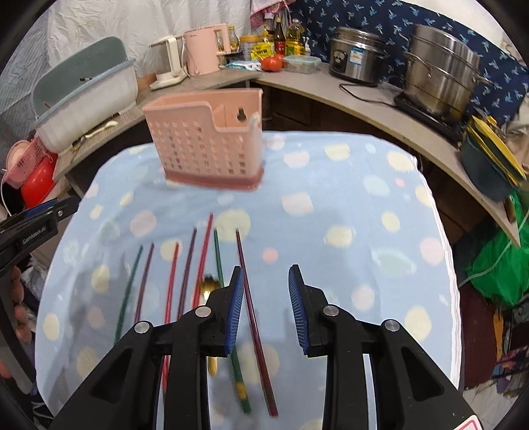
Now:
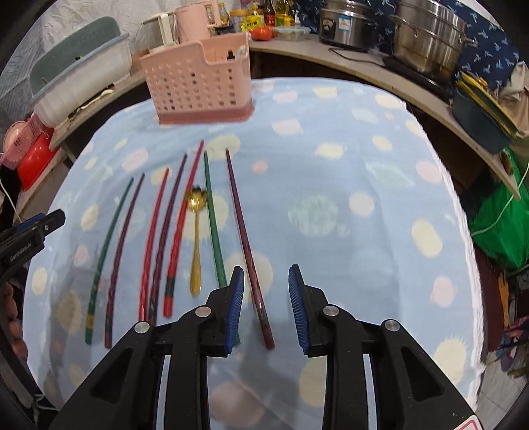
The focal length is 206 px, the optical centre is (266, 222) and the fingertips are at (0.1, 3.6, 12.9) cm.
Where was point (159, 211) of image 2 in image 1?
[172, 293]
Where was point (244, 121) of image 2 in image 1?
[254, 190]
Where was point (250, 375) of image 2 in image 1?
out of view
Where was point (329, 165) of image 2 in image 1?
[336, 253]
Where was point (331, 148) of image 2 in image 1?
[340, 233]
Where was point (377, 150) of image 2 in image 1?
[384, 231]
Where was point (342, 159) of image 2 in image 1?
[350, 247]
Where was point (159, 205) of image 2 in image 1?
[172, 286]
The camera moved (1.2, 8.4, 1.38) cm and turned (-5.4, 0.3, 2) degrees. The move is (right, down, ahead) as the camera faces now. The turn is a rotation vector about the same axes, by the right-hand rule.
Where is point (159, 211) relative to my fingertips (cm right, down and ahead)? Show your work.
In image 1: (172, 293)
Lens distortion: too large to triangulate
Depth by eye ≈ 22.4 cm
Right of the camera ≈ -12.9 cm
Down from the camera ≈ -1.3 cm
From the fingertips = (right, down, depth) − fingertips = (-12.9, -1.3, 22.4) − (0.1, 3.6, 12.9) = (-13.0, -4.9, 9.5) cm
If I closed now, would that point be between the fingertips? no
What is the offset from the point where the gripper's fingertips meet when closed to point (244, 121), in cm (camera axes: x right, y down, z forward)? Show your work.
In image 1: (254, 190)
Lens distortion: too large to triangulate
Depth by eye ≈ 29.7 cm
Right of the camera ≈ -3.4 cm
Down from the camera ≈ -16.0 cm
From the fingertips = (right, down, depth) − fingertips = (-3.4, -16.0, 29.7) − (0.1, 3.6, 12.9) = (-3.5, -19.6, 16.8) cm
If I closed now, would that point be between the fingertips? no
